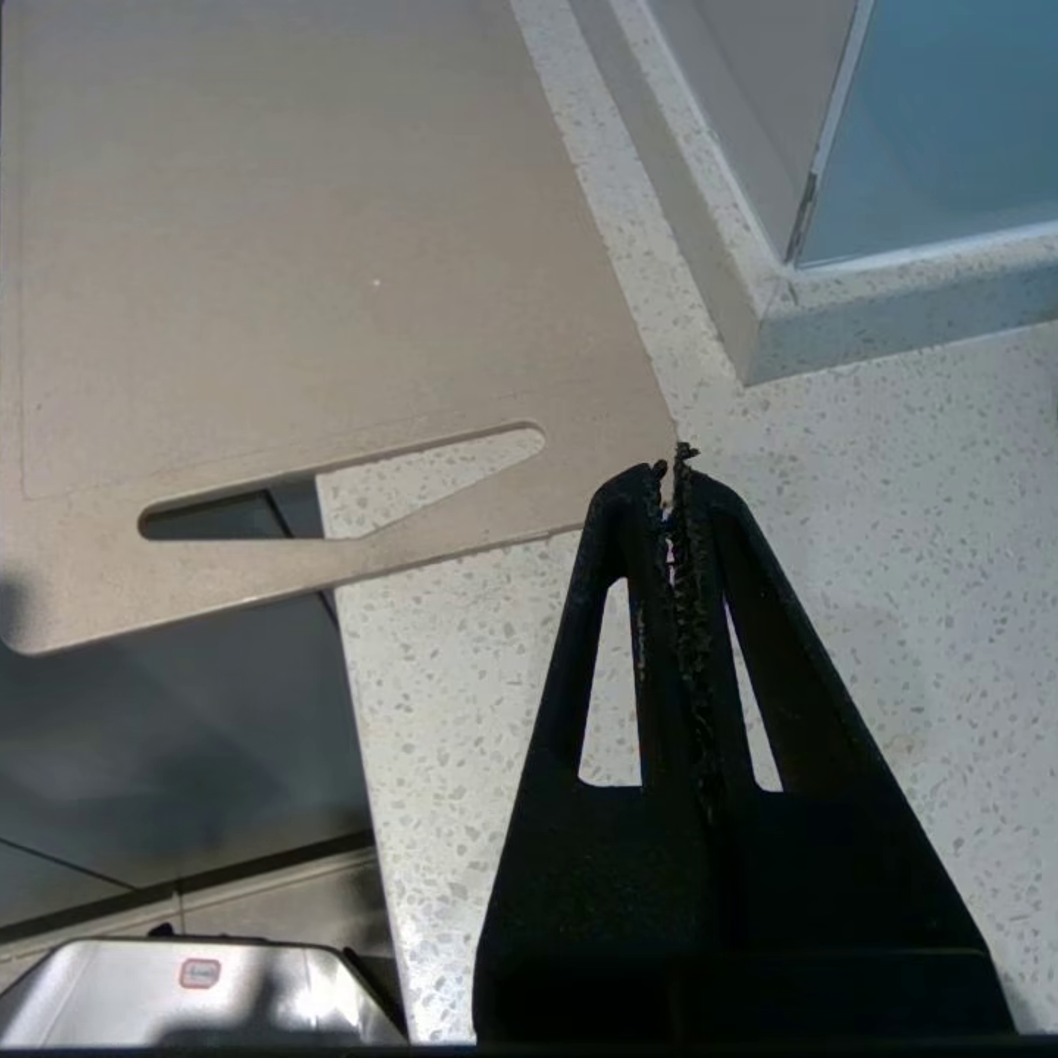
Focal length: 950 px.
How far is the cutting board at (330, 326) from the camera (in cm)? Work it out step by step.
Actual span ≈ 26.1 cm
Endpoints: (0, 326), (634, 326)
Apparent span = 634 - 0 = 634 px
Distance = focal length · actual span / apparent span = 950 · 26.1 / 634 = 39.1 cm
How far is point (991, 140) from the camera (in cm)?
31.6
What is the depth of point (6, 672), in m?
0.505
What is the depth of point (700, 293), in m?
0.396
